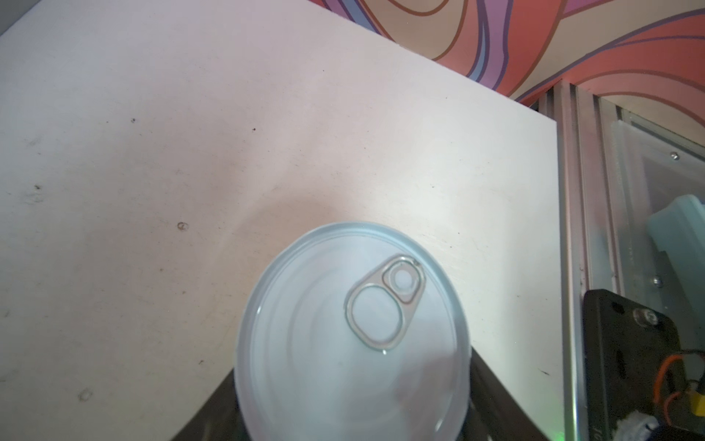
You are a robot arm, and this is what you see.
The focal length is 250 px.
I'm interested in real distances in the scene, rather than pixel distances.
Query: I'd like to know the distance between point (444, 370) and point (431, 57). Use a full sentence.
Result: Measured in 3D, the distance from point (444, 370) to point (431, 57) is 31.4 cm.
Query: I'd like to know the distance between point (169, 100) and point (407, 33). Use a full sentence.
Result: Measured in 3D, the distance from point (169, 100) to point (407, 33) is 24.8 cm.
Query: I'd like to know the distance between point (443, 358) and point (278, 167). Use a full sentence.
Result: Measured in 3D, the distance from point (443, 358) to point (278, 167) is 13.6 cm.
Query: Does the camera see point (443, 358) from a shorter distance than point (431, 57)?
Result: yep
